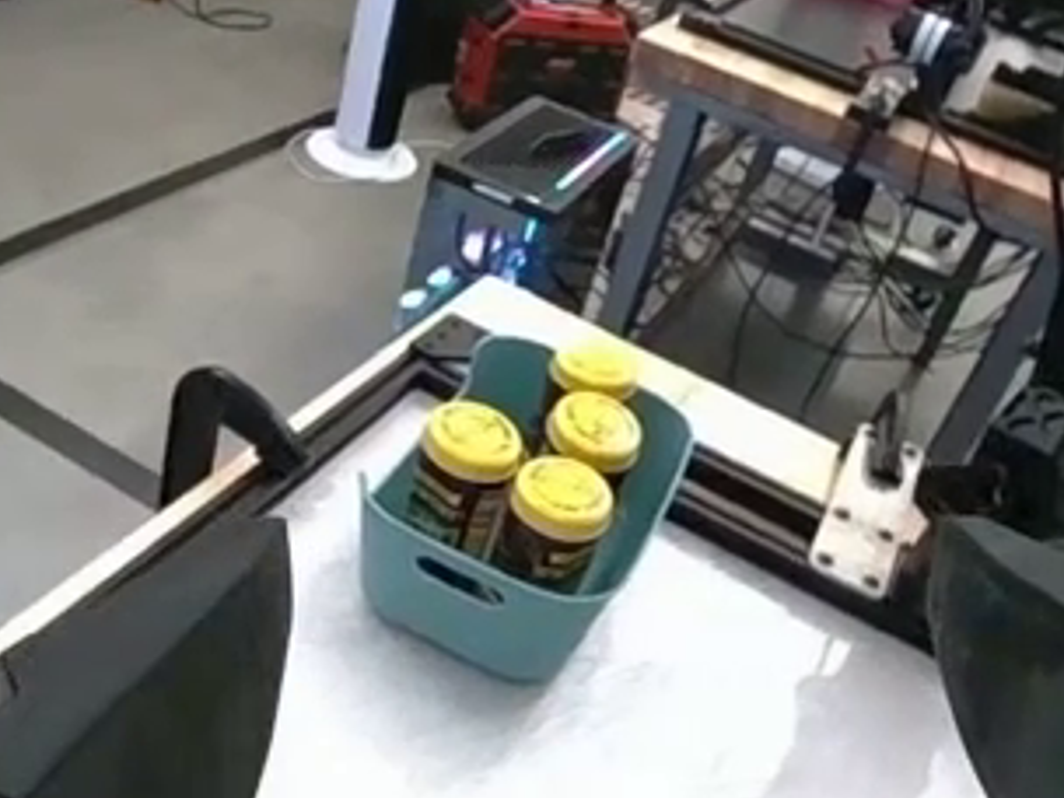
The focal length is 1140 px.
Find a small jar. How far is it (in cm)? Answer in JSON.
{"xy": [467, 449], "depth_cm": 55.4}
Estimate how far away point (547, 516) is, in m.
0.536
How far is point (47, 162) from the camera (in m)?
2.648
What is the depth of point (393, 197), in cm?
290.8
